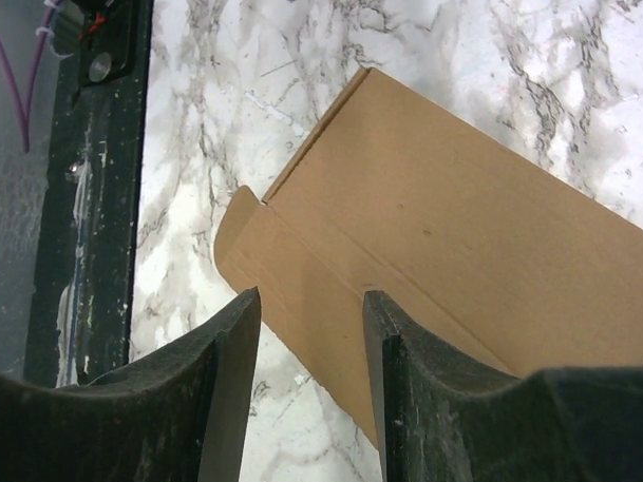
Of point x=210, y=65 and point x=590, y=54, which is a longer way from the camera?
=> I'd go with point x=210, y=65.
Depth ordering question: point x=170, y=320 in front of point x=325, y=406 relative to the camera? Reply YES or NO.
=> NO
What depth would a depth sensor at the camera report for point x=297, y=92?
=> Point x=297, y=92 sits about 29.8 cm away.
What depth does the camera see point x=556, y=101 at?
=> It's roughly 21.8 cm from the lens.
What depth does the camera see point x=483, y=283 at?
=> Looks like 16.9 cm.
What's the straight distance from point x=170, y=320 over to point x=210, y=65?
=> I get 20.7 cm.
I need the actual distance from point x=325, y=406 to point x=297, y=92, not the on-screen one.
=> Around 21.2 cm.
